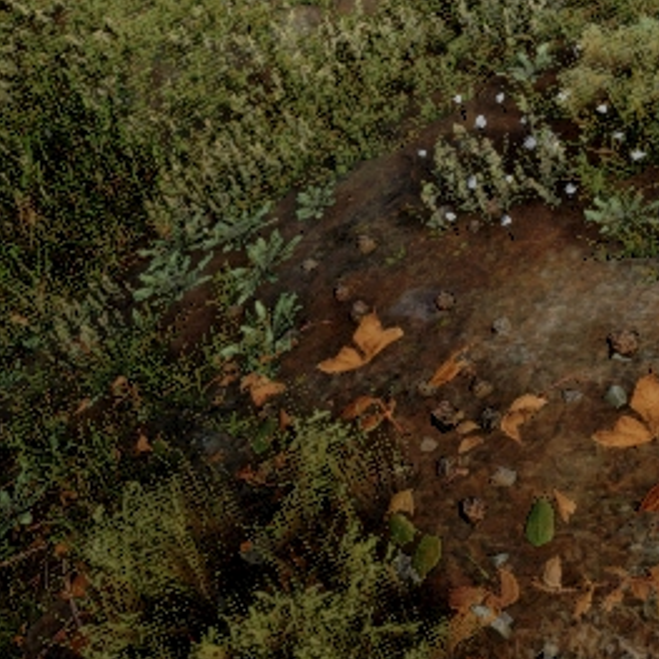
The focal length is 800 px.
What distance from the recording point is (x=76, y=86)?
3.62 metres

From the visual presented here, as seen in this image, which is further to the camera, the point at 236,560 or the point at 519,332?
the point at 519,332

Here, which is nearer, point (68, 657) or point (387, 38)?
point (68, 657)

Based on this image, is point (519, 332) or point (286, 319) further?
point (286, 319)

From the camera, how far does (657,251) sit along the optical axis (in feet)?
6.97

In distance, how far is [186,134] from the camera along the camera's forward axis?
3.68 metres

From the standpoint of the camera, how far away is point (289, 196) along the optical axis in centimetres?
315

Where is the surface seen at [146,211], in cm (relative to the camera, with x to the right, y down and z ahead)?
(-80, -51, 348)

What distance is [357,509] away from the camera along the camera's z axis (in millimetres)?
1859

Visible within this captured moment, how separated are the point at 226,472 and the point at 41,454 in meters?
0.82

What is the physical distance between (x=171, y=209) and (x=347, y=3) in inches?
59.9

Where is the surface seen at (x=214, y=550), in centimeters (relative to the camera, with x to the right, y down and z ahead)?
(-28, 53, 194)

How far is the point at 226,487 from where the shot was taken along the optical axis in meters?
2.00

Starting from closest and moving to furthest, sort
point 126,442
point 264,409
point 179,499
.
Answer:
point 179,499
point 264,409
point 126,442

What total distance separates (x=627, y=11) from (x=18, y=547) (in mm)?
2781

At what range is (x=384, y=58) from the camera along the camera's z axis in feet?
11.2

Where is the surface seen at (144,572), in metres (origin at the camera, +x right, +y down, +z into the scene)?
(-0.43, 0.56, 1.85)

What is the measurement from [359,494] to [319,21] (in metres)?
2.53

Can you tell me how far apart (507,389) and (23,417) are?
5.72 ft

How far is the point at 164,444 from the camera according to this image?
2.34 m

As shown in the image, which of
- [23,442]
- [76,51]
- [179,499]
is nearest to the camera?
[179,499]

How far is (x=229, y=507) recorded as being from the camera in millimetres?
1992

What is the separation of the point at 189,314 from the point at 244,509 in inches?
41.3
